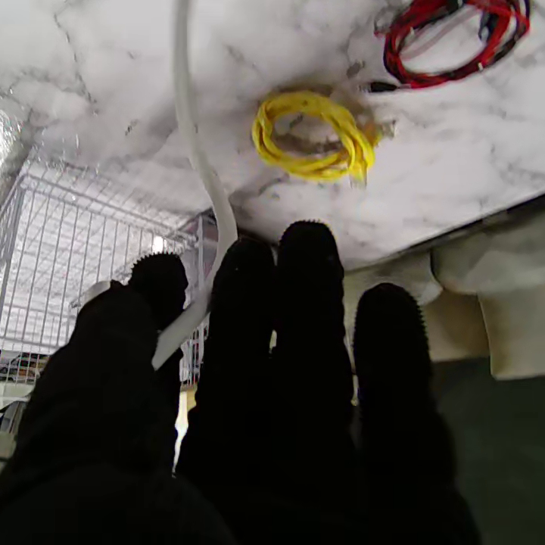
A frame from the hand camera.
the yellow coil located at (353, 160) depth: 31 cm
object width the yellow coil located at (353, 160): 9 cm
